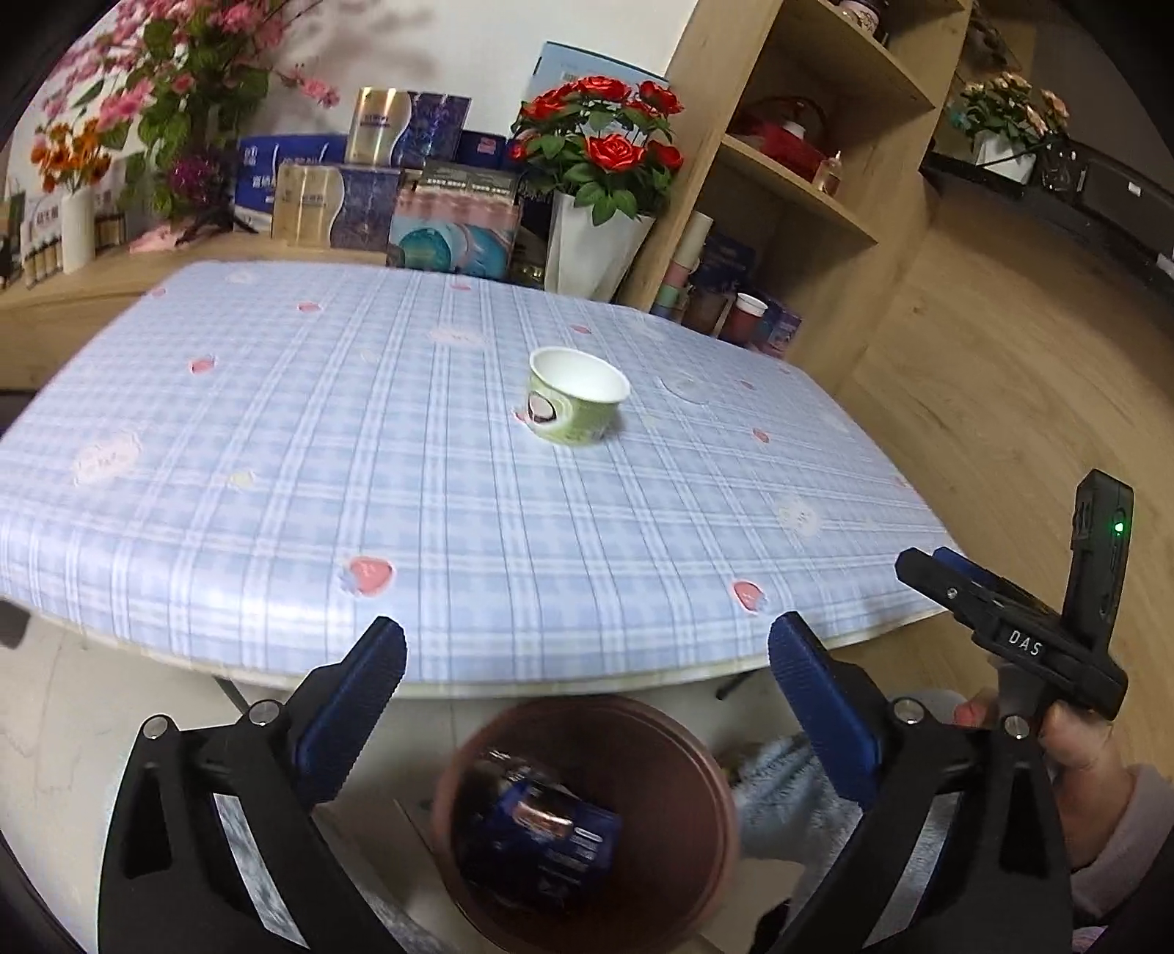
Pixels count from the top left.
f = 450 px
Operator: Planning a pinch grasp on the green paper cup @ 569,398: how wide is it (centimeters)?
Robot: 7.6cm
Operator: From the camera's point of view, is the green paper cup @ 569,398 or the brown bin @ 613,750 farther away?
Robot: the brown bin
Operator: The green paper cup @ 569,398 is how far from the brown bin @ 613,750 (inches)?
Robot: 14.4in
